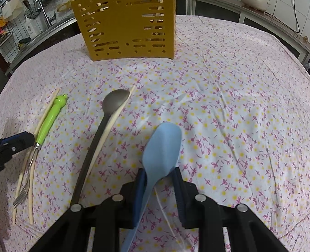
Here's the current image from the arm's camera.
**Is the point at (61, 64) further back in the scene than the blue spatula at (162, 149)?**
Yep

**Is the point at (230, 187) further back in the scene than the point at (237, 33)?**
Nope

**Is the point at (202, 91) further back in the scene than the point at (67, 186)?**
Yep

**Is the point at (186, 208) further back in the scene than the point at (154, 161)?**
Nope

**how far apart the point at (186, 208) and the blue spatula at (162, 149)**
About 6.5 cm

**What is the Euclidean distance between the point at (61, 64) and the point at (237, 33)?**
About 43.5 cm

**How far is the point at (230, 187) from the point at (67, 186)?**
About 16.9 cm

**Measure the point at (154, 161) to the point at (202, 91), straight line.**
About 10.5 cm

